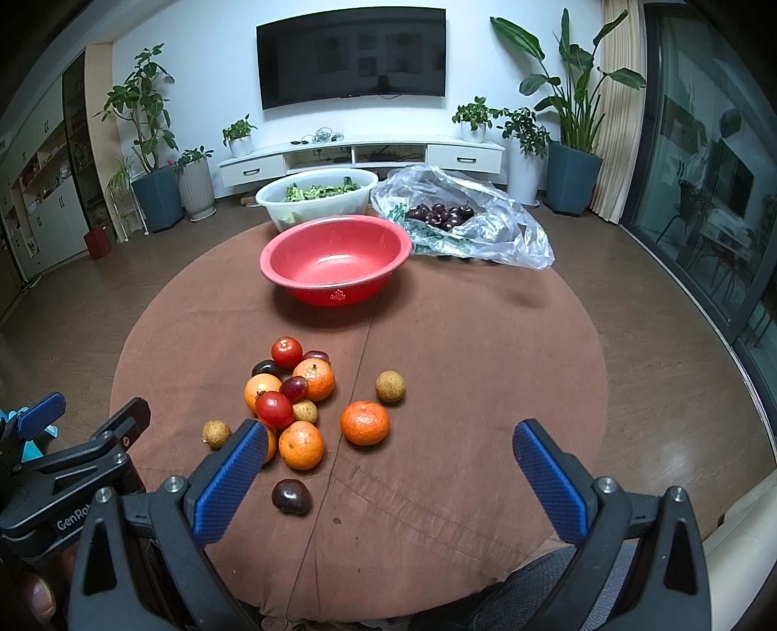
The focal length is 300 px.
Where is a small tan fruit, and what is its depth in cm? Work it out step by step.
Pixel: (389, 386)
Opposite edges: (390, 370), (390, 402)
Size in the image = 402 - 370 = 32 px
True size ≈ 2.7 cm
Depth = focal length × true size / size in the image = 300 × 2.7 / 32 = 25.3 cm
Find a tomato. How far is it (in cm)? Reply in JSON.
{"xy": [287, 351], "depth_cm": 26.4}
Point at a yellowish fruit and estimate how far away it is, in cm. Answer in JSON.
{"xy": [306, 410], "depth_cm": 23.0}
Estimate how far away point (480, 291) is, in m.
0.383
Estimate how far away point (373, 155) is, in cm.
198.5
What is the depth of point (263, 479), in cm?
20.7
